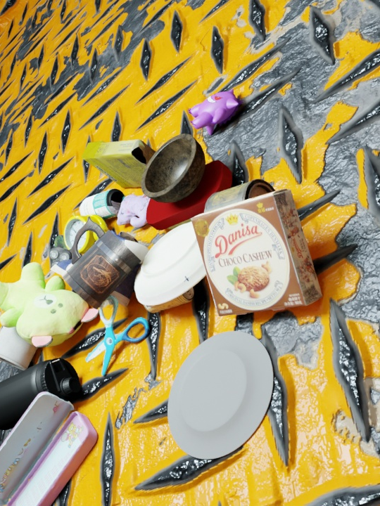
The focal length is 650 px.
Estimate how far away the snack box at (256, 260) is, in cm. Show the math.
Endpoints: (247, 198), (279, 310)
True size ≈ 15.3 cm
Apparent size = √((279 - 247)² + (310 - 198)²) = 116 px
Depth = focal length × true size / apparent size = 650 × 15.3 / 116 = 85.7 cm
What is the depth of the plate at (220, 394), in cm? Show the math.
Endpoints: (222, 332), (221, 457)
True size ≈ 16.6 cm
Apparent size = √((222 - 221)² + (457 - 332)²) = 125 px
Depth = focal length × true size / apparent size = 650 × 16.6 / 125 = 86.3 cm
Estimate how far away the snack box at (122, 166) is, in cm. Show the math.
Endpoints: (82, 156), (152, 156)
True size ≈ 13.3 cm
Apparent size = 152 - 82 = 70 px
Depth = focal length × true size / apparent size = 650 × 13.3 / 70 = 123.5 cm
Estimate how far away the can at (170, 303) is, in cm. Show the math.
Endpoints: (148, 311), (194, 293)
True size ≈ 7.7 cm
Apparent size = √((194 - 148)² + (311 - 293)²) = 49 px
Depth = focal length × true size / apparent size = 650 × 7.7 / 49 = 102.1 cm
